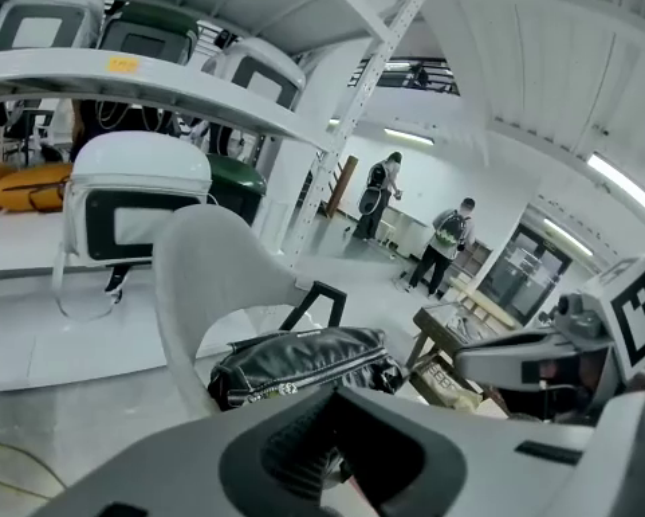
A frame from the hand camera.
<question>From the surface at x=488, y=232, how far is the bag located at x=297, y=361? In metres, please. Leave out the unit.</question>
<answer>4.307</answer>
<question>What's the depth of the surface at x=488, y=232 in this frame? In metres, please. Leave out the unit.</question>
<answer>3.142</answer>
<question>So how far away from us is the bag located at x=297, y=361 in this picture? In metres, please. Leave out the unit.</question>
<answer>0.209</answer>
<question>How far off is the surface at x=421, y=232 from whoever took this picture? In metres, please. Leave out the unit.</question>
<answer>3.661</answer>
<question>In terms of depth, which comes first from the camera: the surface at x=276, y=223 or the surface at x=349, y=353?</question>
<answer>surface at x=349, y=353</answer>
<question>Distance of the surface at x=433, y=312 from the lens? In metres, please. Leave out the unit.</question>
<answer>0.735</answer>
<question>From where the camera is, is the surface at x=377, y=387 the more distant one compared to the surface at x=238, y=156?</question>
<answer>No</answer>
<question>Please give distance of the surface at x=377, y=387 from the surface at x=349, y=353. In metres, please. Leave out the unit.</question>
<answer>0.064</answer>
